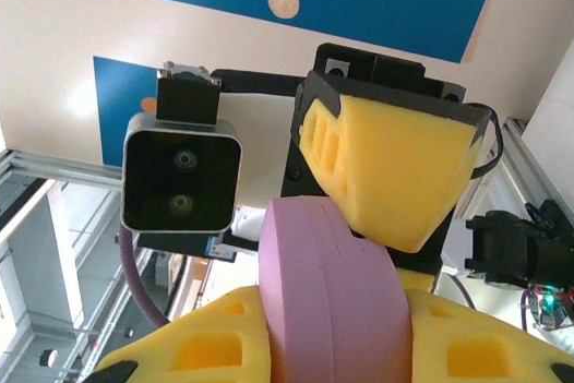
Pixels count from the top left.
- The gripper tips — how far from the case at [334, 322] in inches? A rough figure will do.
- roughly 1in
